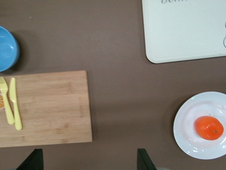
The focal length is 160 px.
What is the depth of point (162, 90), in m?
0.521
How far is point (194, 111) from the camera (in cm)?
52.4
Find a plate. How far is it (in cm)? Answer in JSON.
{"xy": [185, 135], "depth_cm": 53.1}
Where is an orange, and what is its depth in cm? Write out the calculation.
Position in the image: (209, 128)
Edge pixels: (209, 116), (209, 140)
Apparent span = 140 - 116 = 24 px
Real span: about 7.4 cm
Depth = focal length * real span / apparent span = 160 * 7.4 / 24 = 49.3 cm
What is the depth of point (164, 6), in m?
0.488
